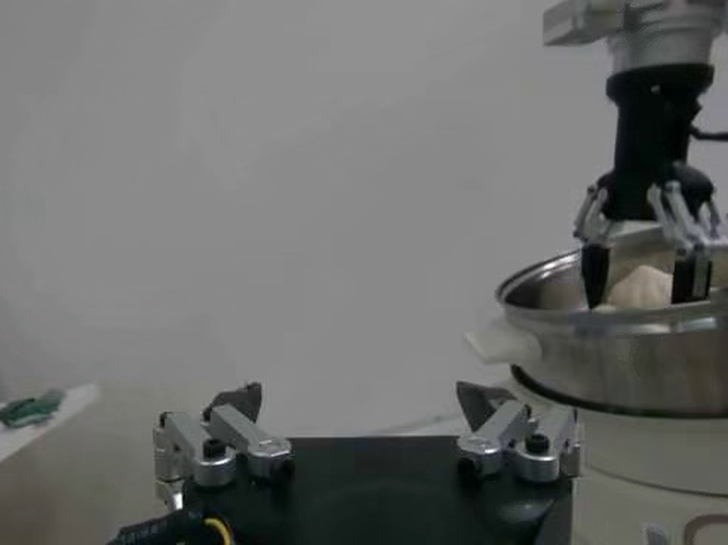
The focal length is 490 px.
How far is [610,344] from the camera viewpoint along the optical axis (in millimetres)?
335

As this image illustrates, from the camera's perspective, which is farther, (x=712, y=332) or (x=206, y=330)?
(x=206, y=330)

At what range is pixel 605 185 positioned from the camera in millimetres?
424

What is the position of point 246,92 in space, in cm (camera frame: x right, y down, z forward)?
(-16.9, -25.8, 69.4)

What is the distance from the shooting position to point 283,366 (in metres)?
0.745

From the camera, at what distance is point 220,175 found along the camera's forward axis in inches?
27.87

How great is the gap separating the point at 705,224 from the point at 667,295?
5.25 inches

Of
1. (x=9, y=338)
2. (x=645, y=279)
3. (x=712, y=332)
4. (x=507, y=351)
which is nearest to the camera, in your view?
(x=712, y=332)

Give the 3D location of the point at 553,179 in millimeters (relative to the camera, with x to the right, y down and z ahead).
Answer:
(263, -129, 702)

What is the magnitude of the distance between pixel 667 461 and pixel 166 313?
649 mm

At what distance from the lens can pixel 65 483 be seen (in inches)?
30.34

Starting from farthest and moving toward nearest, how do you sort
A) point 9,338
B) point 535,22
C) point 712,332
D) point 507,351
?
1. point 9,338
2. point 535,22
3. point 507,351
4. point 712,332

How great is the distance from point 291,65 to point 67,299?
49.5 centimetres

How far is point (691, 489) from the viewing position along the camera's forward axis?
32.9 centimetres

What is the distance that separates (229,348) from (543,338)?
0.504 m

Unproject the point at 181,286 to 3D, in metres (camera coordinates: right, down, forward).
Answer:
(-0.279, 0.021, 0.729)

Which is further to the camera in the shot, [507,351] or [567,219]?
[567,219]

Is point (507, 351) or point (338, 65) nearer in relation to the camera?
point (507, 351)

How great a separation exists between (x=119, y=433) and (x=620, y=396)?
2.394 ft

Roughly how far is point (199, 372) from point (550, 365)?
54.9 cm

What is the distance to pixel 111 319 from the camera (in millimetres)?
736

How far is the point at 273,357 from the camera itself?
74.3 centimetres

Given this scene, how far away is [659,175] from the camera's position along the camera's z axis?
0.383 m
